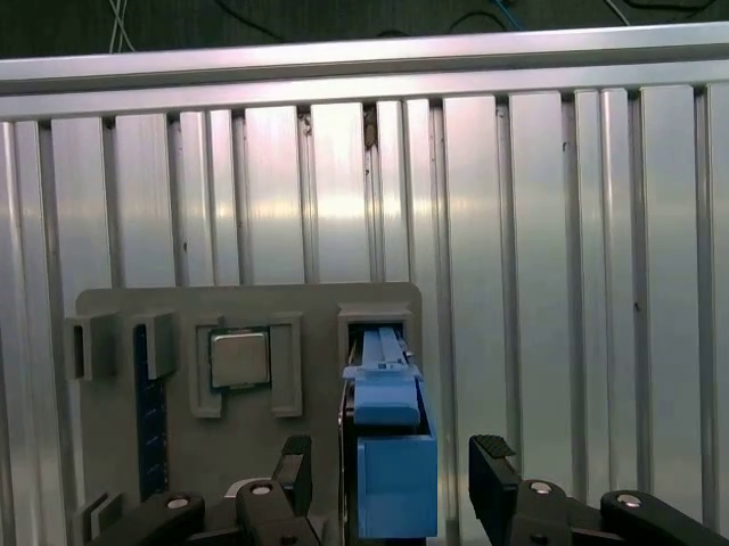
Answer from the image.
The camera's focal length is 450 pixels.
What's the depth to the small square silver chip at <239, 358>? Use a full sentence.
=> The estimated depth of the small square silver chip at <239, 358> from the camera is 26.0 cm.
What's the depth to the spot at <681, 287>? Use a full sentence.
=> The estimated depth of the spot at <681, 287> from the camera is 27.5 cm.
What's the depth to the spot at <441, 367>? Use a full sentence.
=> The estimated depth of the spot at <441, 367> from the camera is 27.8 cm.
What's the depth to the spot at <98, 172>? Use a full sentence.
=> The estimated depth of the spot at <98, 172> from the camera is 27.6 cm.
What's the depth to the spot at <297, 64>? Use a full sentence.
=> The estimated depth of the spot at <297, 64> from the camera is 27.2 cm.
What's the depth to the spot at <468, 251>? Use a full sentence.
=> The estimated depth of the spot at <468, 251> from the camera is 27.6 cm.
